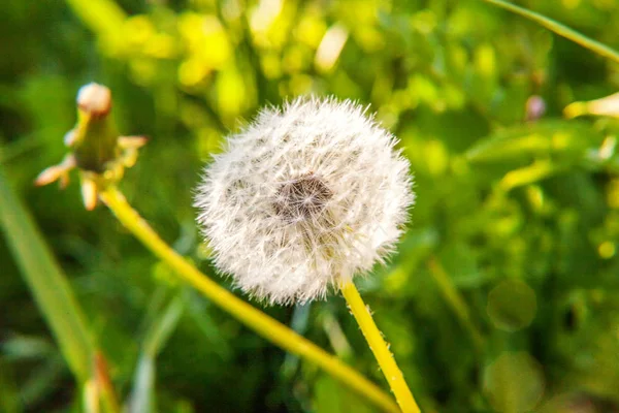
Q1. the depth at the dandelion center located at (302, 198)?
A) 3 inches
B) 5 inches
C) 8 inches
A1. C) 8 inches

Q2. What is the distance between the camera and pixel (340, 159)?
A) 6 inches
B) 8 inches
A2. B) 8 inches

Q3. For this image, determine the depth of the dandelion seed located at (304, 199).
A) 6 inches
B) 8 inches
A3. B) 8 inches

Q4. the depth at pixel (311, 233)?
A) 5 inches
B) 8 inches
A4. B) 8 inches

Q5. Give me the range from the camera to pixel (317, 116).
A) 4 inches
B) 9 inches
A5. B) 9 inches

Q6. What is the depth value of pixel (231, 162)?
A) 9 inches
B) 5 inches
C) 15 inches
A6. A) 9 inches

